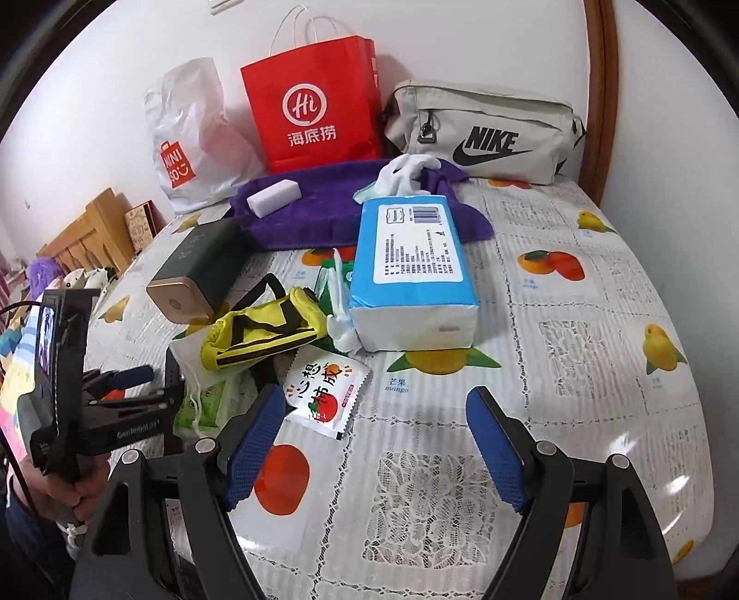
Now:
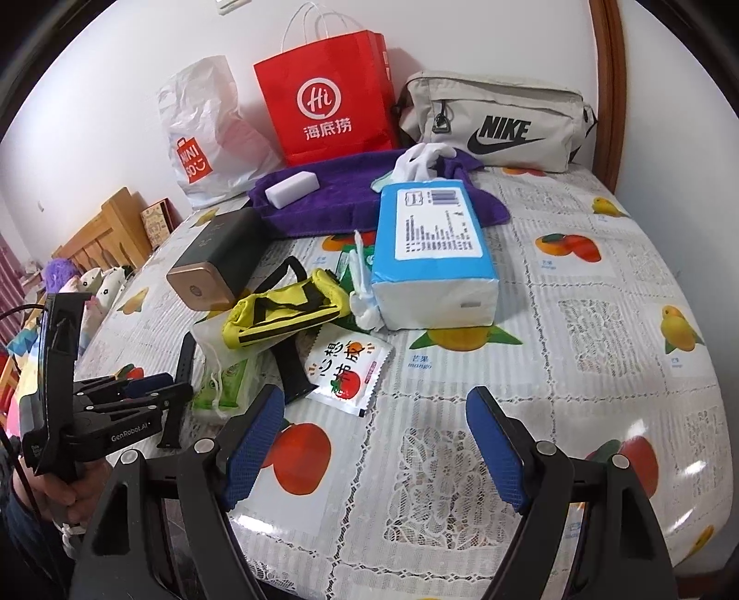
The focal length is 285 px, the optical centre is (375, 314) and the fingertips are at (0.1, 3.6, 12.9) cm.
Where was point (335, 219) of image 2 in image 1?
[315, 232]
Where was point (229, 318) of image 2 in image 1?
[207, 338]
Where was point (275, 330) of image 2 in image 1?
[252, 353]
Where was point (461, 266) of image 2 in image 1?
[440, 291]
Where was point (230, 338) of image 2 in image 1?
[208, 360]
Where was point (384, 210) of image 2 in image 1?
[365, 228]
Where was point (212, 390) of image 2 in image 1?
[192, 410]
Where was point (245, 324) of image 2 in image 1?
[223, 345]
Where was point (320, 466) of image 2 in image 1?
[299, 488]
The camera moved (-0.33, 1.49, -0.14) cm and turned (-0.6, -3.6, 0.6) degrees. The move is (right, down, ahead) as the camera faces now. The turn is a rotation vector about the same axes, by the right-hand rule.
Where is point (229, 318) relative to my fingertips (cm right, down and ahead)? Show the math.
In image 1: (207, 338)
Lens distortion: too large to triangulate
Estimated depth ~ 20.3 cm
Right of the camera ~ -11.5 cm
Down from the camera ~ 0.3 cm
From the fingertips = (right, down, depth) - fingertips = (-11.5, 0.3, 20.3) - (0.1, 3.6, 12.9) = (-11.6, -3.3, 7.4) cm
Between the fingers? no
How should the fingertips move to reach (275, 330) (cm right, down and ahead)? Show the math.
In image 1: (252, 353)
Lens distortion: too large to triangulate
Estimated depth ~ 19.6 cm
Right of the camera ~ -7.3 cm
Down from the camera ~ 1.2 cm
From the fingertips = (right, down, depth) - fingertips = (-7.3, 1.2, 19.6) - (0.1, 3.6, 12.9) = (-7.4, -2.4, 6.7) cm
Between the fingers? no
